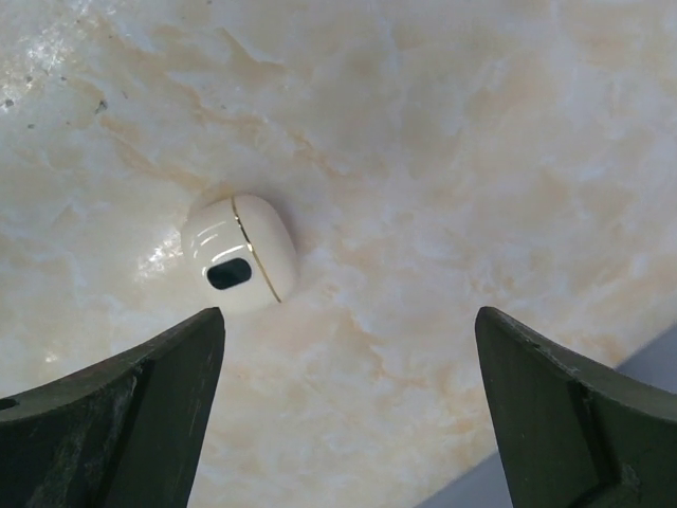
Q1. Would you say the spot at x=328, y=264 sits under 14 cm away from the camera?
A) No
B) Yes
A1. A) No

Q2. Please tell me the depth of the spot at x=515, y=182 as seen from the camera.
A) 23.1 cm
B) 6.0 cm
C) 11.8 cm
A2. A) 23.1 cm

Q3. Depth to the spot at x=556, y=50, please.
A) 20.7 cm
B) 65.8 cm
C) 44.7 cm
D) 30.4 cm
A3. A) 20.7 cm

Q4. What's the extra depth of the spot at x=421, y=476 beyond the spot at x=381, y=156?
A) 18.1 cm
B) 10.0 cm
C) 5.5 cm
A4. B) 10.0 cm

